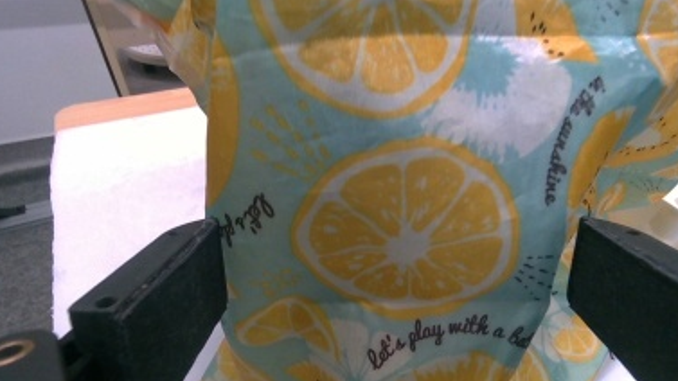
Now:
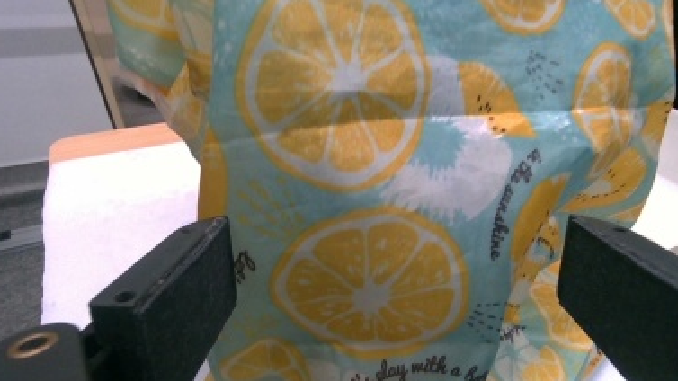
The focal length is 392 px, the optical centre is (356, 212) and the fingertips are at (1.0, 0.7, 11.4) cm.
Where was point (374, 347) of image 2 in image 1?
[407, 306]
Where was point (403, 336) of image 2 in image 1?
[441, 293]
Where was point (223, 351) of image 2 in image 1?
[239, 312]
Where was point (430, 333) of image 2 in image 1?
[472, 289]
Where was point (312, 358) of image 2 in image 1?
[337, 318]
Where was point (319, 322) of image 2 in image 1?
[345, 277]
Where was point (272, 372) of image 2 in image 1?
[293, 334]
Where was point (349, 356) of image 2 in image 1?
[379, 316]
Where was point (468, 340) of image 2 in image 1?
[514, 298]
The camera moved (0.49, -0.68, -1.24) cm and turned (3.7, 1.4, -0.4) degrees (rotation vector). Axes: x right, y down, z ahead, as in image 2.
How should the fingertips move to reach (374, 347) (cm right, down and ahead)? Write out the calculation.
Same point in image 1: (407, 306)
Lens distortion: small
Corrected for the turn = (407, 306) rotated by (-3.7, -1.4, 0.4) degrees = (397, 333)
Parallax in x = 397 − 374 = 23 px
Pixels from centre = 397 − 356 = 41 px
Depth = (focal length × move right − pixels from centre × move ahead) ÷ parallax = (392 × 0.49 − 41 × (-1.24)) ÷ 23 = (192.08 − (-50.84)) ÷ 23 = 242.92 ÷ 23 = 10.6 cm
Right of the camera = (x − centre x) × depth ÷ focal length = (374 − 356) × 10.6 ÷ 392 = 0.5 cm
Down from the camera = (y − centre y) × depth ÷ focal length = (347 − 212) × 10.6 ÷ 392 = 3.7 cm
From the fingertips = (right, down, depth) − fingertips = (0.5, 3.7, 10.6) − (1.0, 0.7, 11.4) = (-0.5, 3.0, -0.8) cm
Between the fingers? no
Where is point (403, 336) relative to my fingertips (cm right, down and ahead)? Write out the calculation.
Same point in image 1: (441, 293)
Lens distortion: small
Corrected for the turn = (441, 293) rotated by (-3.7, -1.4, 0.4) degrees = (432, 320)
Parallax in x = 432 − 403 = 29 px
Pixels from centre = 432 − 356 = 76 px
Depth = (focal length × move right − pixels from centre × move ahead) ÷ parallax = (392 × 0.49 − 76 × (-1.24)) ÷ 29 = (192.08 − (-94.24)) ÷ 29 = 286.32 ÷ 29 = 9.9 cm
Right of the camera = (x − centre x) × depth ÷ focal length = (403 − 356) × 9.9 ÷ 392 = 1.2 cm
Down from the camera = (y − centre y) × depth ÷ focal length = (336 − 212) × 9.9 ÷ 392 = 3.1 cm
From the fingertips = (right, down, depth) − fingertips = (1.2, 3.1, 9.9) − (1.0, 0.7, 11.4) = (0.2, 2.4, -1.5) cm
Between the fingers? no
